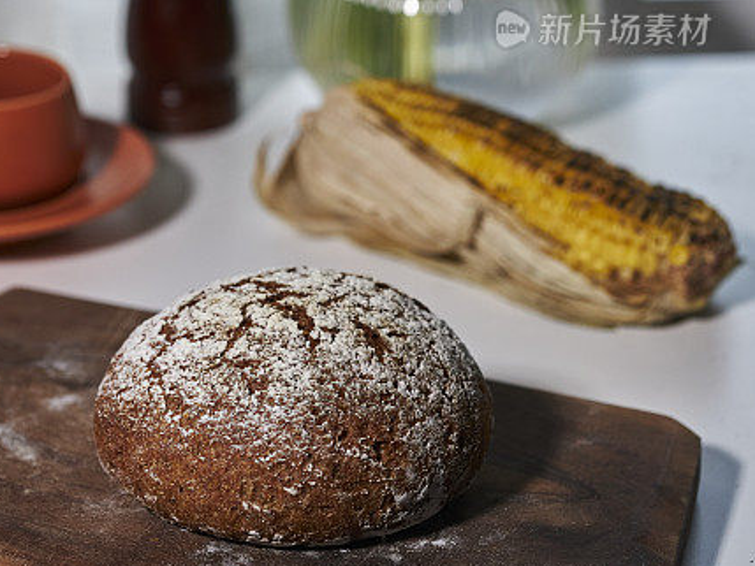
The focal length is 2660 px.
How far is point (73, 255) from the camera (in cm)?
124.3
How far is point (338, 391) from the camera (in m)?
0.967
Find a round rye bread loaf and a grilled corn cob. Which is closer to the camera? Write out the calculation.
Round rye bread loaf: pixel (293, 410), depth: about 96.0 cm
Grilled corn cob: pixel (498, 206), depth: about 115.1 cm
Comparison: 96.0 < 115.1
Closer: round rye bread loaf
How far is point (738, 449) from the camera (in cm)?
107.3
